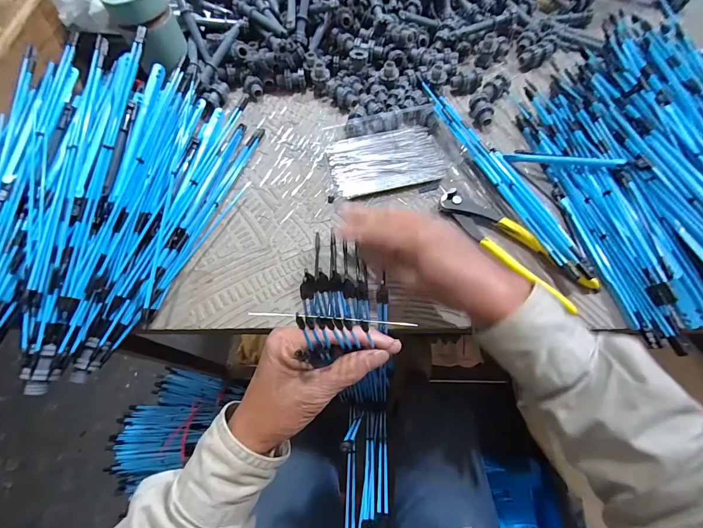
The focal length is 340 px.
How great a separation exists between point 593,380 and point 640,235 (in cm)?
17.7

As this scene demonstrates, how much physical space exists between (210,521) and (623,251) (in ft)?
1.35

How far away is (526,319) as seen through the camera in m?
0.24

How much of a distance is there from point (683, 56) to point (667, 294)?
0.27 m

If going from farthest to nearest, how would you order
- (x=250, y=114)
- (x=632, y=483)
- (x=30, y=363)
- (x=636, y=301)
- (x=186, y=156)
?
(x=250, y=114)
(x=186, y=156)
(x=636, y=301)
(x=30, y=363)
(x=632, y=483)

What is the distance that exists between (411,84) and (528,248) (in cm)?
25.1

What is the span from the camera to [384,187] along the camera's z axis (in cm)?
38.9

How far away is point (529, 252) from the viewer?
349 mm

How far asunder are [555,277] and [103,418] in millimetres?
1232

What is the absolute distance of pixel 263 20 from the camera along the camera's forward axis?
44.4 centimetres

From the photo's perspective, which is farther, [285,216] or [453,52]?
[453,52]

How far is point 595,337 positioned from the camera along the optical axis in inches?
9.93

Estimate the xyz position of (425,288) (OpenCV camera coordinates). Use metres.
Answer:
(0.058, 0.019, 0.267)

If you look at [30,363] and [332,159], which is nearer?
[30,363]

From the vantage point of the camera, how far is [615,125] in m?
0.36

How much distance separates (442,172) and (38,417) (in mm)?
1266

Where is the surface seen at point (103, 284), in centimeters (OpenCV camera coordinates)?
(-21.5, 1.8, 29.6)

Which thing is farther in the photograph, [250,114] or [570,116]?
[250,114]

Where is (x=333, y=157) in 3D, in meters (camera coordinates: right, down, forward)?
(-0.022, -0.128, 0.408)

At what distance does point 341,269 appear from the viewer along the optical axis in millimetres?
348

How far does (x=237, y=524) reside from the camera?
0.24 metres

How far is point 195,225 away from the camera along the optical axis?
365 millimetres

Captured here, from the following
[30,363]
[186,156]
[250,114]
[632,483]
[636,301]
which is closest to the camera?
[632,483]
